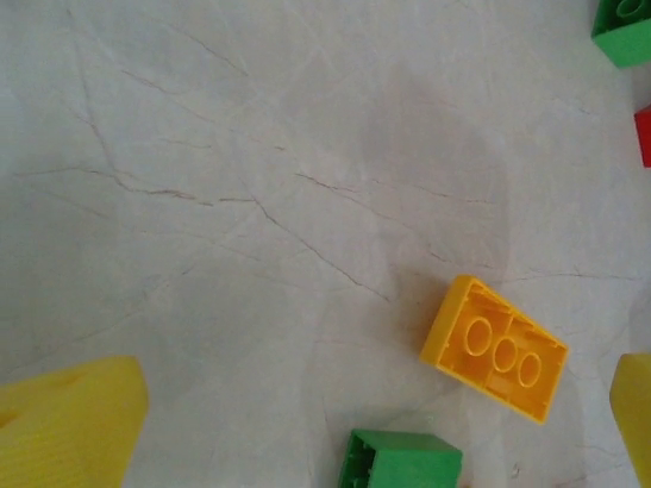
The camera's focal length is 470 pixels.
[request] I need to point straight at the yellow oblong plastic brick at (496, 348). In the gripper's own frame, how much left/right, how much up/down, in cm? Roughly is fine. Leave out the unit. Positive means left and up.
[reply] -4, -5
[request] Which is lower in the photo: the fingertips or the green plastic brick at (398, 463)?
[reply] the green plastic brick at (398, 463)
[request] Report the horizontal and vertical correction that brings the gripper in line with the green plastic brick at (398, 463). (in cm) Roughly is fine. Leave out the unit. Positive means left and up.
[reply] -1, -6
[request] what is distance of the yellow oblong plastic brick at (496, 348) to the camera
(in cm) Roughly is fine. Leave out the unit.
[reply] 17
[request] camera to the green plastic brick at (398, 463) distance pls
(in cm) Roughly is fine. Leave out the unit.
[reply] 15
